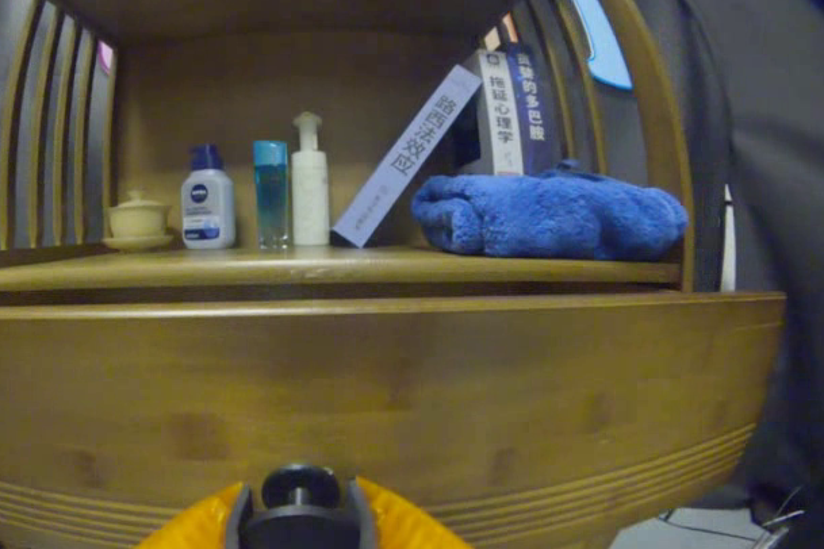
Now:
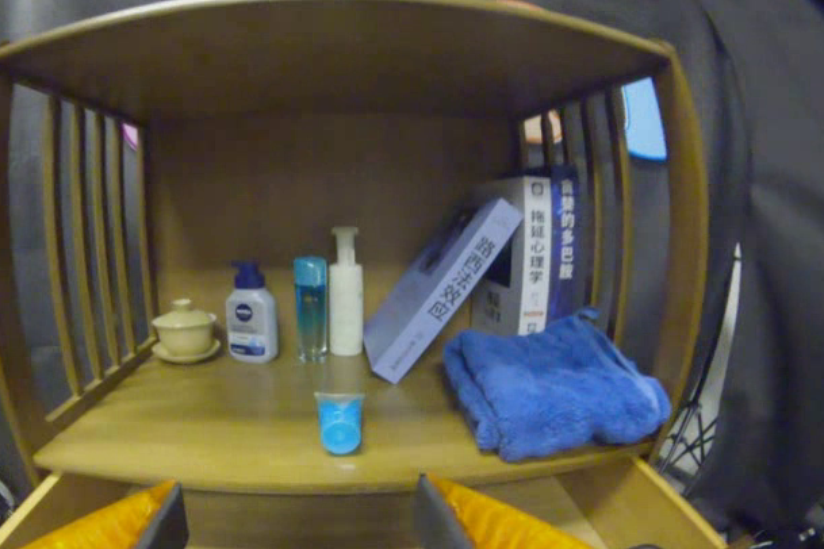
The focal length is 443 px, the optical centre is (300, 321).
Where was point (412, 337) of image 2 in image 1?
[375, 191]
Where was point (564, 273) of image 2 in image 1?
[536, 135]
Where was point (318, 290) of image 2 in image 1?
[279, 170]
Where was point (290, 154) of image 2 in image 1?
[256, 66]
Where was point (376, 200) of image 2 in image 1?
[340, 105]
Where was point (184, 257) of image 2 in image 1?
[147, 162]
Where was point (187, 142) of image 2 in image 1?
[158, 59]
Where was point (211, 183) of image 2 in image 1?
[179, 94]
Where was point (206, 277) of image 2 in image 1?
[167, 179]
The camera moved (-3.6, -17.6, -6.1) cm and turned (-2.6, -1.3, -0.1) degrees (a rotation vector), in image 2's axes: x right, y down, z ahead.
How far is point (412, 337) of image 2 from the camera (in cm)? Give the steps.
In image 1: (375, 191)
Lens distortion: too large to triangulate
Depth by eye: about 46.0 cm
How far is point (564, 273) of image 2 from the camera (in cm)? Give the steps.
In image 1: (536, 135)
Lens distortion: too large to triangulate
Depth by eye: about 41.9 cm
